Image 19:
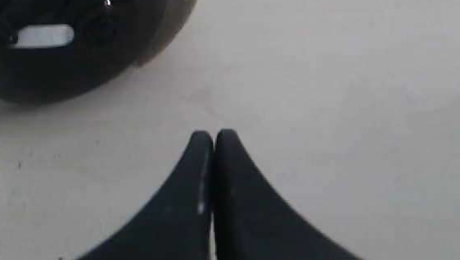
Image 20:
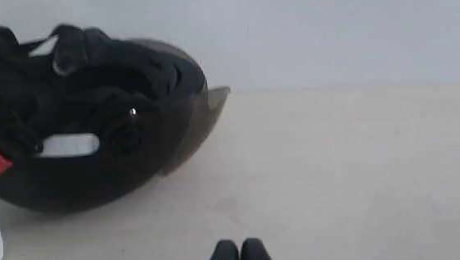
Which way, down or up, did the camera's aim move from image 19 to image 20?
up
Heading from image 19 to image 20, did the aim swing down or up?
up
